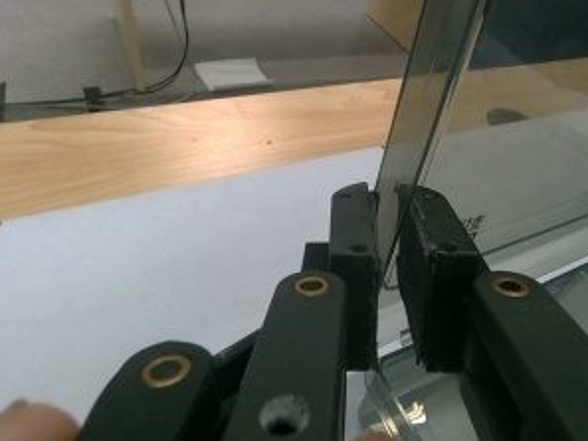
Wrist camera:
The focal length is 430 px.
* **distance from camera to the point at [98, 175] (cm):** 25.7
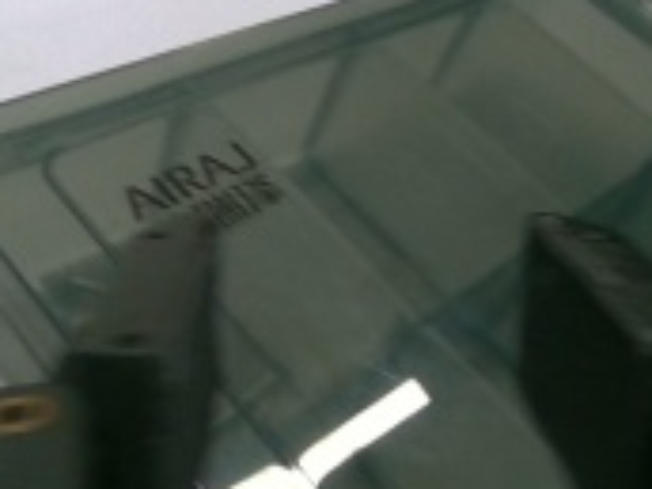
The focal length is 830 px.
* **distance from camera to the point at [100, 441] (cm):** 7.5
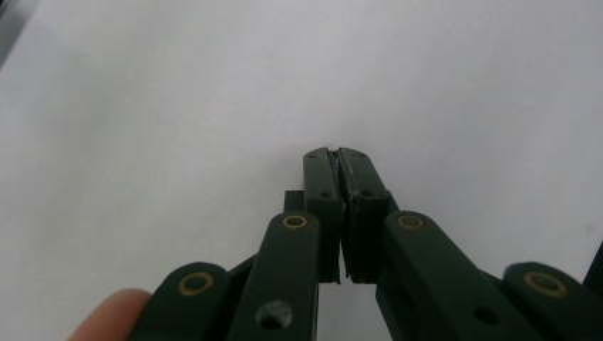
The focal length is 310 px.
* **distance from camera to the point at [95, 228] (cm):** 10.7
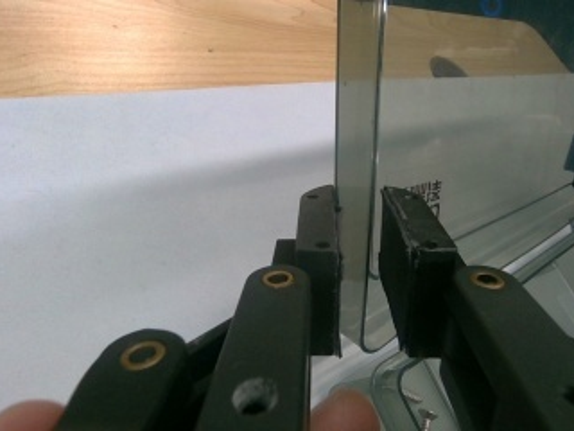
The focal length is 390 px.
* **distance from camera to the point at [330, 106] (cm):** 20.7
